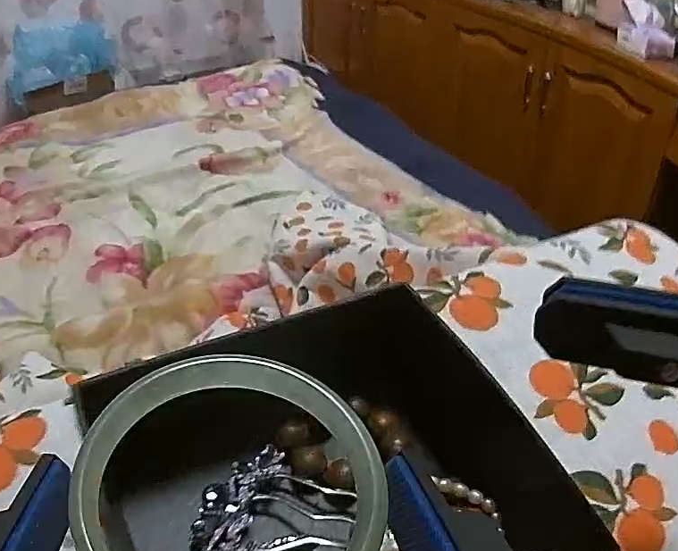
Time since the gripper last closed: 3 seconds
[request] How far away does the spot at pixel (674, 323) sit from the point where this was shot in centimetres? Answer in a sentence.
[reply] Along the camera's viewing axis, the spot at pixel (674, 323) is 11.8 cm out.
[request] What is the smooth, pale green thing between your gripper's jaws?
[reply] It looks like a bangle bracelet.
[request] Between the spot at pixel (676, 459) and the spot at pixel (290, 499), which is further from where the shot was taken? Answer in a sentence.
[reply] Of the two, the spot at pixel (290, 499) and the spot at pixel (676, 459), the farther is the spot at pixel (676, 459).
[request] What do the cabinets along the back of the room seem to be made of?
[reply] They seem to be made of wood.
[request] Is it the spot at (240, 517) or the floral quilt at (53, 213) that's farther from the camera? Answer in a sentence.
[reply] Of the spot at (240, 517) and the floral quilt at (53, 213), the camera is farther from the floral quilt.
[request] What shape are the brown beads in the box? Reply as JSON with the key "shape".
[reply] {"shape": "round"}
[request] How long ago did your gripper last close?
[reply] 3 seconds ago
[request] hey which is further back, the black open box at (526, 428) or the spot at pixel (421, 64)
Answer in a sentence.
[reply] In this photo, of the black open box at (526, 428) and the spot at pixel (421, 64), the more distant one is the spot at pixel (421, 64).
